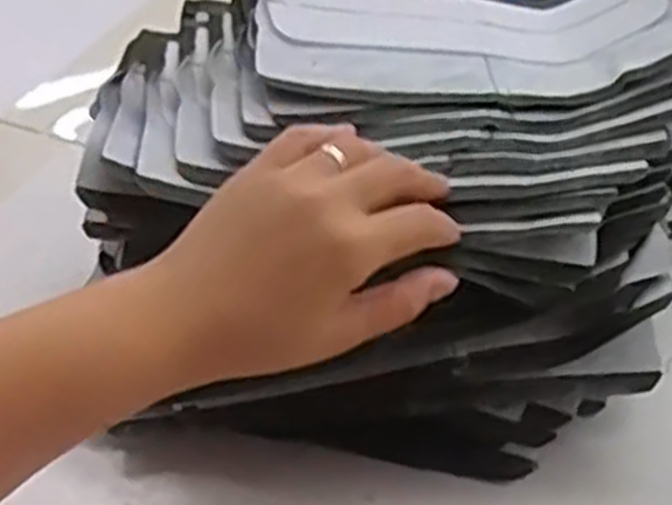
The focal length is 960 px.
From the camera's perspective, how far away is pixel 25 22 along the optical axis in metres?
1.052

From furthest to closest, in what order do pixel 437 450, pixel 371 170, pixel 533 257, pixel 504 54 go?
pixel 504 54 → pixel 437 450 → pixel 533 257 → pixel 371 170

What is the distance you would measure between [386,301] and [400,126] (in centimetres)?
10.7

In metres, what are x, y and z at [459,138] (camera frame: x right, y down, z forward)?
(0.057, -0.053, 0.447)

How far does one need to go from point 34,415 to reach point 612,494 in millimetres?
265

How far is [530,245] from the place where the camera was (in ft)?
1.347

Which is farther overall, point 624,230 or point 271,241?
point 624,230

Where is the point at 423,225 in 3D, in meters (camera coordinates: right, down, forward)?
(0.034, -0.011, 0.376)

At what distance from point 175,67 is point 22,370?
0.657 feet

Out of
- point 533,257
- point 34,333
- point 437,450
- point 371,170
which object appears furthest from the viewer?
point 437,450

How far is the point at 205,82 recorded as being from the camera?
0.468 metres

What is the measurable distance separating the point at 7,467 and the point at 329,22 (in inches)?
11.07

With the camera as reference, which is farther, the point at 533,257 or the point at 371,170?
the point at 533,257

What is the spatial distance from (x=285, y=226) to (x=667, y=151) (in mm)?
197

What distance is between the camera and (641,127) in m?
0.448

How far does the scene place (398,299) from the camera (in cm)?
38.3

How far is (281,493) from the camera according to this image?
456 mm

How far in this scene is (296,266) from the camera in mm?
348

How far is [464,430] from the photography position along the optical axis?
1.481 feet

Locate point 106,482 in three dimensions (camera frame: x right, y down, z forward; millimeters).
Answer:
(-111, 112, 466)

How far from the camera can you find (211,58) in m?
0.483

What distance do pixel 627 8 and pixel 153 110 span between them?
26.0 cm

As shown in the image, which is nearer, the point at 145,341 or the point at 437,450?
the point at 145,341
